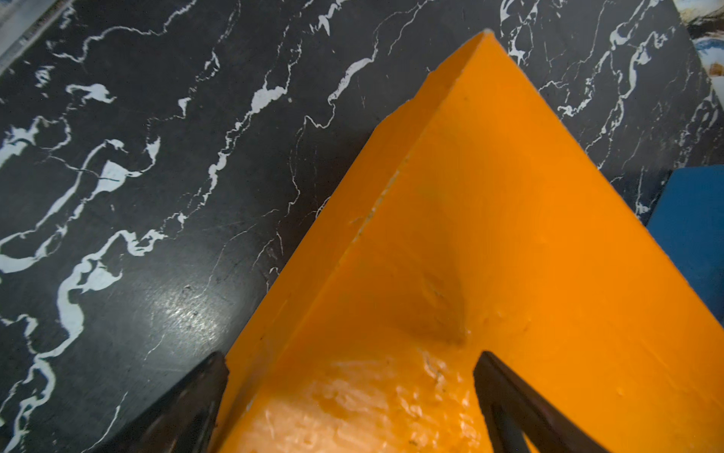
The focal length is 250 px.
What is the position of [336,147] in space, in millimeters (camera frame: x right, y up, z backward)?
(-20, 58, -198)

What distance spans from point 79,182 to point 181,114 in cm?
7.2

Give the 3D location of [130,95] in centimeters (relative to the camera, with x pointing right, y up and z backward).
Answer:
(-14.7, 7.8, -15.5)

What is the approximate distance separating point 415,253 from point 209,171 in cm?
15.3

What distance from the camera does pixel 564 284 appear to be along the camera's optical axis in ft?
0.404

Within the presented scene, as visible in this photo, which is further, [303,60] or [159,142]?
[303,60]

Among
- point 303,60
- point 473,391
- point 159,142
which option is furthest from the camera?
point 303,60

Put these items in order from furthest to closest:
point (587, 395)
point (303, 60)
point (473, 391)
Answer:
point (303, 60) > point (587, 395) > point (473, 391)

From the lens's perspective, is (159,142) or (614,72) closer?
(159,142)

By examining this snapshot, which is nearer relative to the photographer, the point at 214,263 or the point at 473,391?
the point at 473,391

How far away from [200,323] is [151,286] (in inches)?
1.55

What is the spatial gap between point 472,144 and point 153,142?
0.191 metres

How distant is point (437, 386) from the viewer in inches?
4.04

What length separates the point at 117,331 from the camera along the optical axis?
165 millimetres

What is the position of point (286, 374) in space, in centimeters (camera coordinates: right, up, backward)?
(-2.5, -4.6, -8.4)

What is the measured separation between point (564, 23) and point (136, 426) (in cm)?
39.9

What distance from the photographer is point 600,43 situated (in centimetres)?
27.4

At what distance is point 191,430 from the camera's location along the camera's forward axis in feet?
0.262

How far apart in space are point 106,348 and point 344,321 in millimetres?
184

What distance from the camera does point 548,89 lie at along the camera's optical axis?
25.8 cm

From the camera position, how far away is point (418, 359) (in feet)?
0.327

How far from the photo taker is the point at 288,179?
189 mm

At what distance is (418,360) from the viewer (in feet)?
0.327
